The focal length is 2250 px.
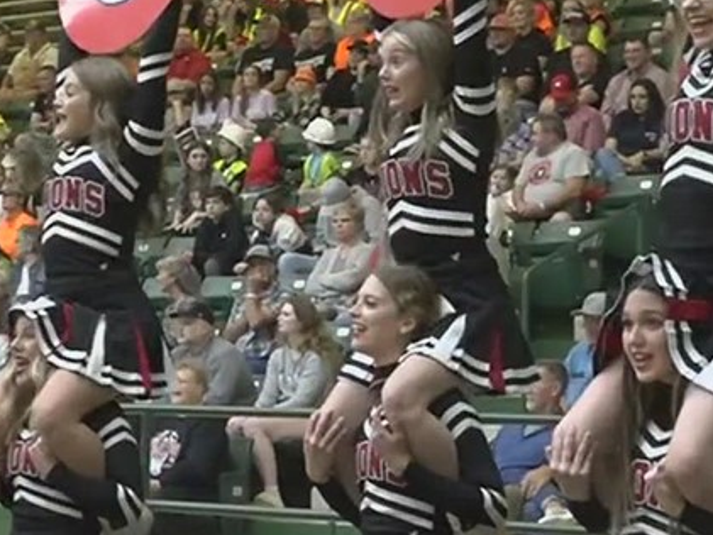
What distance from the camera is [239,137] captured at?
1339 cm

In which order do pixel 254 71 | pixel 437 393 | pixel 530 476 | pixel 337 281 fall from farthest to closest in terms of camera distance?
pixel 254 71 → pixel 337 281 → pixel 530 476 → pixel 437 393

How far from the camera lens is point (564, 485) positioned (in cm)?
404

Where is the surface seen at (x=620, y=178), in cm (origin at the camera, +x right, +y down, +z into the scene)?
(125, -42, 1089)

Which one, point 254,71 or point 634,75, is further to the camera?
point 254,71

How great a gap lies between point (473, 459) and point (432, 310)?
32 cm

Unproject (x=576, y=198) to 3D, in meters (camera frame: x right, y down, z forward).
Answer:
(1.02, -0.32, 10.67)

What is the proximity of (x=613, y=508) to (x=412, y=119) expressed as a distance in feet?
3.97

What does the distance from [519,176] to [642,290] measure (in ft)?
23.2

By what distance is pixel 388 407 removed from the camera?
15.1 ft

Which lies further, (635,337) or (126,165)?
(126,165)

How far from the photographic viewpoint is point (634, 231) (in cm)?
1033

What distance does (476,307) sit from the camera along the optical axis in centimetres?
473

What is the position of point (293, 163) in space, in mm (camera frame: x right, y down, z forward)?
(-366, -608, 13191)

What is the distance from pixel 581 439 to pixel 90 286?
1.43 metres

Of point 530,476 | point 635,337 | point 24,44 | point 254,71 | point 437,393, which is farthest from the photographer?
point 24,44

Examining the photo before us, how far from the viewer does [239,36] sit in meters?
16.2

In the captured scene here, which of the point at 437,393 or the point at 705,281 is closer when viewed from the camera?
the point at 705,281

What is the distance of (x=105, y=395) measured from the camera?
4976 mm

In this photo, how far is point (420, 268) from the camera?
4.80 meters

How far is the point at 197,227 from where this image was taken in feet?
38.8

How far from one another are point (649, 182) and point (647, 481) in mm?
7026

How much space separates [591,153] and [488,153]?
6547 millimetres
